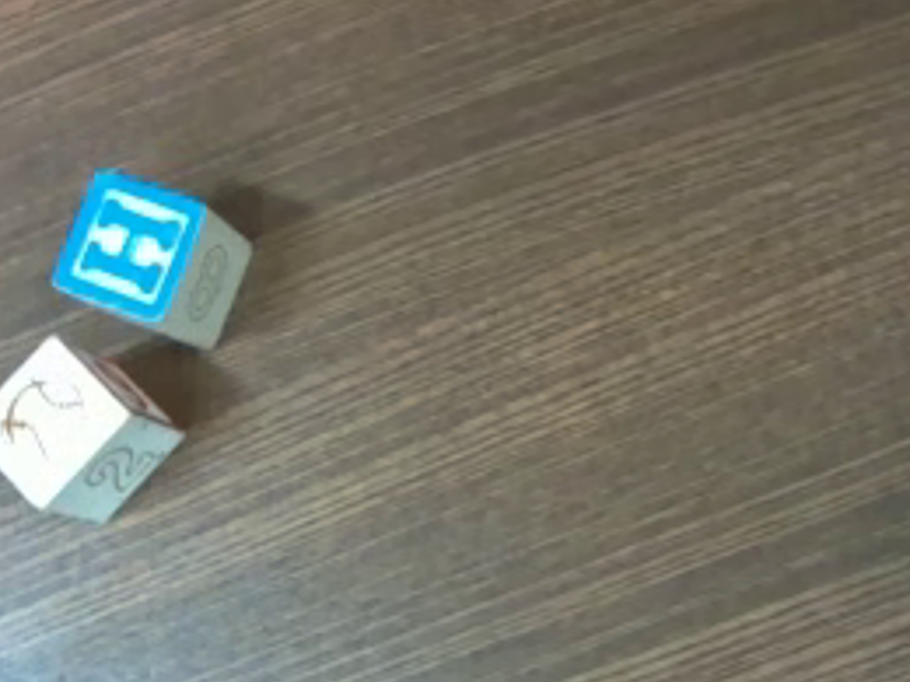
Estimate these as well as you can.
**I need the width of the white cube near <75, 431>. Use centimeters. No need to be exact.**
The white cube near <75, 431>: about 4 cm.

